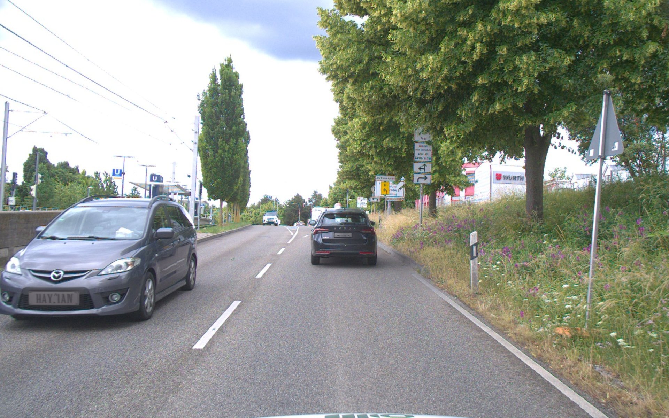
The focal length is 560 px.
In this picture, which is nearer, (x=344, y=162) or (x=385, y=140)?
(x=385, y=140)

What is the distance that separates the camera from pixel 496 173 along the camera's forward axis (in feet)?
246

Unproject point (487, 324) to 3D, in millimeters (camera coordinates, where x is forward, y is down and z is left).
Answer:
(7468, 1506, -1957)

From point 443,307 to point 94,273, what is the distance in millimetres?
5060

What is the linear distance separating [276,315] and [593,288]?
4394 mm

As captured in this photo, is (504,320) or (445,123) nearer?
(504,320)

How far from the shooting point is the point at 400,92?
13421 millimetres

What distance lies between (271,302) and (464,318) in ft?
10.2

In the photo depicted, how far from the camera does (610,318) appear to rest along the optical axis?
5987 mm

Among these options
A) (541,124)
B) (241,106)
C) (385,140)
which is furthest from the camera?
(241,106)

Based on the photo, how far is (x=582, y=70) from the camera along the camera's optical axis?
35.7ft

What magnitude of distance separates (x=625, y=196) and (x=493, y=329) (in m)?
6.45

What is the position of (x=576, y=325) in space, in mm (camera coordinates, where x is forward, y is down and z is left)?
(6408, 1303, -2699)

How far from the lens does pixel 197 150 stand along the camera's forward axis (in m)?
38.3

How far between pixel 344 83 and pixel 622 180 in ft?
23.9

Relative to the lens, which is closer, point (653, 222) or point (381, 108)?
point (653, 222)

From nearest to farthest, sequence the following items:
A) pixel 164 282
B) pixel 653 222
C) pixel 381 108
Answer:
pixel 164 282, pixel 653 222, pixel 381 108

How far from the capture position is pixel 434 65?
10.9m

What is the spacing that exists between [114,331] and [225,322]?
53.9 inches

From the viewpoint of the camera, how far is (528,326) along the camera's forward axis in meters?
7.16

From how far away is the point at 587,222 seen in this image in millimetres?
10643

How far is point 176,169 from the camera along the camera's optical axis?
69.4 m

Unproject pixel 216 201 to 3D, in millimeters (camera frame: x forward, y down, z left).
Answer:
(42843, -321, 9439)
